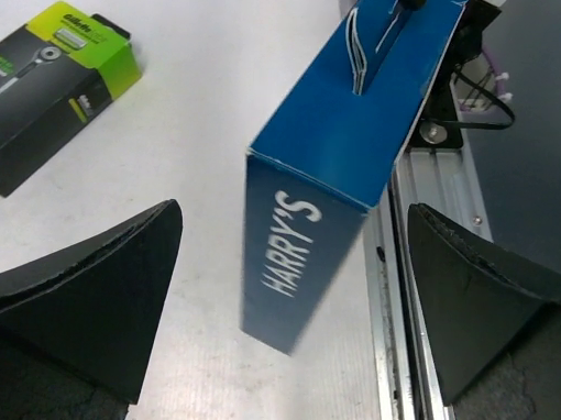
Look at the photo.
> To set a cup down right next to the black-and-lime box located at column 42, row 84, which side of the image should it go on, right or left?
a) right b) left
b
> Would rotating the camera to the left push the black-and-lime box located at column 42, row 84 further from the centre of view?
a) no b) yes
a
